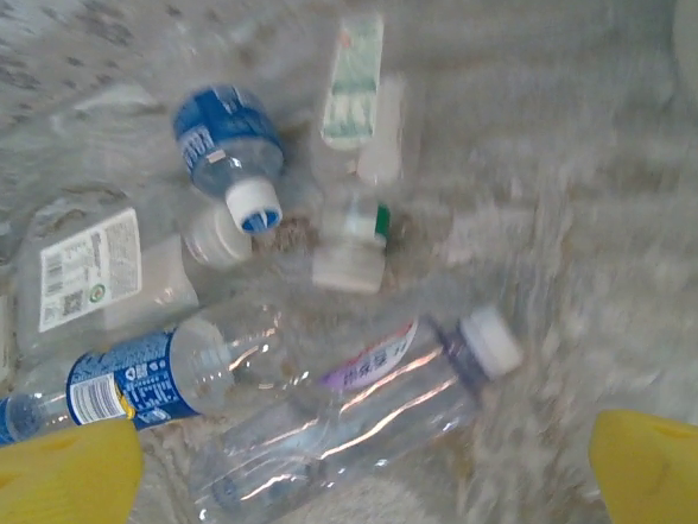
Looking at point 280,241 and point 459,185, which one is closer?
point 459,185

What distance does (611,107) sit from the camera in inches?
10.26

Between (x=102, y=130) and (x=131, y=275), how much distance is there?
200 mm

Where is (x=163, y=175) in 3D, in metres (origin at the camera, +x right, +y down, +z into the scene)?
(-0.150, -0.070, 0.377)

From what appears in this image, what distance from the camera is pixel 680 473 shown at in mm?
67

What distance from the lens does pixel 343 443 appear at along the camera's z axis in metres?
0.266

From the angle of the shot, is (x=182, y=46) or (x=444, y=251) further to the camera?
(x=182, y=46)

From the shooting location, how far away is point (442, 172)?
0.947 feet

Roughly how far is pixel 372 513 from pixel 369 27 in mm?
269

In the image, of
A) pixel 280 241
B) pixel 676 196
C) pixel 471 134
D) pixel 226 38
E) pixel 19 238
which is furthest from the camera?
pixel 19 238

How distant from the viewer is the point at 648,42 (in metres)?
0.262

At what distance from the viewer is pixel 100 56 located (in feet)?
1.432

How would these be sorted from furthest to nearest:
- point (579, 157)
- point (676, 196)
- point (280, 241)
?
point (280, 241), point (579, 157), point (676, 196)

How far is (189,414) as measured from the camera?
0.263m

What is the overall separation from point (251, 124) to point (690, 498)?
0.277 metres

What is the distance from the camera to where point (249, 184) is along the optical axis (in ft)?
0.937

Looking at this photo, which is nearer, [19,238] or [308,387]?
[308,387]

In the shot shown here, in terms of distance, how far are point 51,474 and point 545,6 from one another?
1.123ft

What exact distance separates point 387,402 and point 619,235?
151mm

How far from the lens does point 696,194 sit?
0.233m

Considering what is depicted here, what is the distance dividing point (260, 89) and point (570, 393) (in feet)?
0.990

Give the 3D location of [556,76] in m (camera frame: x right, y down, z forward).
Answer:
(0.126, -0.113, 0.278)

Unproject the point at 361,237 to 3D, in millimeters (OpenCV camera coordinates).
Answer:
(7, -14, 253)
